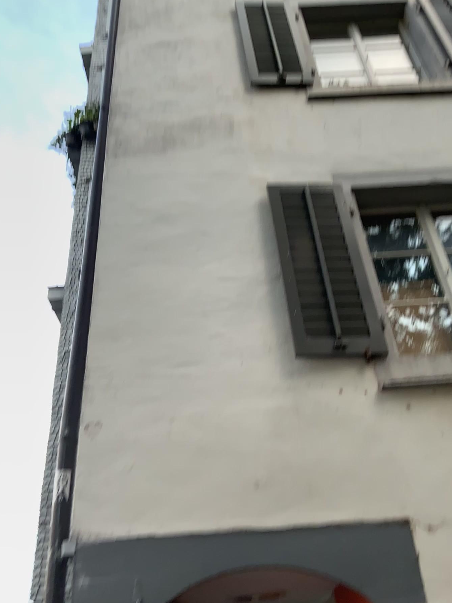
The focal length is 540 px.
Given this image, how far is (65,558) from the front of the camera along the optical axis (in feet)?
8.69

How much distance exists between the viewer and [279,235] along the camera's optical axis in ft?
11.9

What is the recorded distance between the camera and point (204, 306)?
3.36 m

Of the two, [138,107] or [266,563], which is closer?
[266,563]

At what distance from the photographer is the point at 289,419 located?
9.63 ft

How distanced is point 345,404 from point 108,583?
59.1 inches

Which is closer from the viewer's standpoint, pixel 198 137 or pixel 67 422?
pixel 67 422

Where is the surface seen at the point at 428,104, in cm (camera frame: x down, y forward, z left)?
(-161, 444, -166)

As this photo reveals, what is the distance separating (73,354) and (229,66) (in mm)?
2937

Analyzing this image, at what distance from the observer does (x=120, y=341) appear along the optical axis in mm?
3246

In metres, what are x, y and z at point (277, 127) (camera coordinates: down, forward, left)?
(-1.37, 4.26, -0.40)

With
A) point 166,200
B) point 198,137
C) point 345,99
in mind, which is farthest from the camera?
point 345,99

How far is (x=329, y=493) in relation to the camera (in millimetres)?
2727

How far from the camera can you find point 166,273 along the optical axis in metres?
3.50

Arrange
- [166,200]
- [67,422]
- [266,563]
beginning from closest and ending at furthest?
[266,563] < [67,422] < [166,200]

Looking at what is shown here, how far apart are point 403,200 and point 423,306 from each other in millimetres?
891

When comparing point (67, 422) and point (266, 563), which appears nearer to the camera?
point (266, 563)

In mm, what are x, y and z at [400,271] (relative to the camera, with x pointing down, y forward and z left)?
(-268, 4779, -1544)

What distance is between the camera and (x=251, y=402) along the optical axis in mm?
2991

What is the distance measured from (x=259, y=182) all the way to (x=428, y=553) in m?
2.56

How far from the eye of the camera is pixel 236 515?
8.81 feet

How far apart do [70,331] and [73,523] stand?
1.20 m

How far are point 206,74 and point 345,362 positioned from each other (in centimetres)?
293
